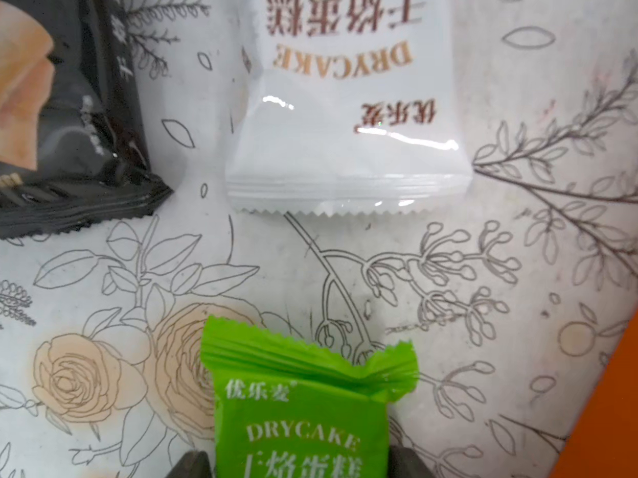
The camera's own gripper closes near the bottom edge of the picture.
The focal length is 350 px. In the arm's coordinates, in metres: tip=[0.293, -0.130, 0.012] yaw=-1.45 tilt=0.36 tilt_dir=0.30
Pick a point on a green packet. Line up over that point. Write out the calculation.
Green packet: at (303, 417)
Going straight down, the gripper lands at: (292, 464)
Gap right in the image: about 0.003 m
Gap up in the image: about 0.019 m
Image right, in the arm's axes = (cos(yaw), sin(yaw)) = (cos(-1.45), sin(-1.45)) = (0.121, -0.993)
Image up, in the arm's axes = (-sin(yaw), cos(yaw)) = (0.993, 0.121)
Move = gap right * image right + gap up * image up = 0.003 * (0.121, -0.993) + 0.019 * (0.993, 0.121) = (0.019, -0.001) m
New position = tip + move = (0.293, -0.130) + (0.019, -0.001) = (0.312, -0.131) m
Distance to move = sqrt(0.019^2 + (-0.001)^2) = 0.019 m
Lined up already (within 0.02 m)? 0.019 < 0.02, so yes
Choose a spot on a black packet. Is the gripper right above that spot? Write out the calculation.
Black packet: at (35, 93)
Going straight down, the gripper lands at: (292, 464)
Gap right in the image: about -0.056 m
Gap up in the image: about 0.088 m
Image right, in the arm's axes = (cos(yaw), sin(yaw)) = (cos(-1.45), sin(-1.45)) = (0.121, -0.993)
Image up, in the arm's axes = (-sin(yaw), cos(yaw)) = (0.993, 0.121)
Move = gap right * image right + gap up * image up = -0.056 * (0.121, -0.993) + 0.088 * (0.993, 0.121) = (0.081, 0.066) m
New position = tip + move = (0.293, -0.130) + (0.081, 0.066) = (0.374, -0.064) m
Distance to move = sqrt(0.081^2 + 0.066^2) = 0.104 m
Lined up (within 0.02 m)? 0.104 >= 0.02, so no
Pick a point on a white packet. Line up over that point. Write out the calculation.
White packet: at (343, 93)
Going straight down, the gripper lands at: (292, 464)
Gap right in the image: about 0.011 m
Gap up in the image: about 0.086 m
Image right, in the arm's axes = (cos(yaw), sin(yaw)) = (cos(-1.45), sin(-1.45)) = (0.121, -0.993)
Image up, in the arm's axes = (-sin(yaw), cos(yaw)) = (0.993, 0.121)
Move = gap right * image right + gap up * image up = 0.011 * (0.121, -0.993) + 0.086 * (0.993, 0.121) = (0.087, -0.001) m
New position = tip + move = (0.293, -0.130) + (0.087, -0.001) = (0.380, -0.131) m
Distance to move = sqrt(0.087^2 + (-0.001)^2) = 0.087 m
Lined up already (within 0.02 m)? 0.087 >= 0.02, so no
